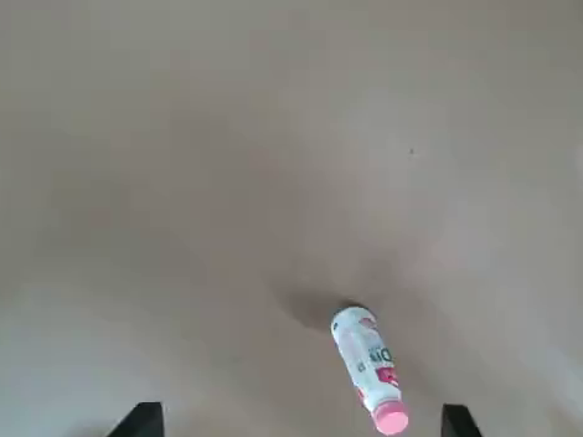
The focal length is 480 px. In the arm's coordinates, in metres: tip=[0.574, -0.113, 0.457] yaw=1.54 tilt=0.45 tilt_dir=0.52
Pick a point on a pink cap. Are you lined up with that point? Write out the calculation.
Pink cap: at (391, 416)
Spot straight below the gripper: (230, 107)
Offset right in the picture ≈ 0.143 m
Offset up in the picture ≈ -0.325 m
Picture right, in the arm's axes = (cos(yaw), sin(yaw)) = (cos(1.54), sin(1.54)) = (0.031, 1.000)
Picture up, in the arm's axes = (-sin(yaw), cos(yaw)) = (-1.000, 0.031)
Move = offset right * picture right + offset up * picture up = 0.143 * (0.031, 1.000) + (-0.325) * (-1.000, 0.031) = (0.329, 0.133) m
Goal = tip + move = (0.574, -0.113) + (0.329, 0.133) = (0.903, 0.020) m
Length of the move = sqrt(0.329^2 + 0.133^2) = 0.355 m
Lined up (within 0.02 m)? 0.355 >= 0.02, so no
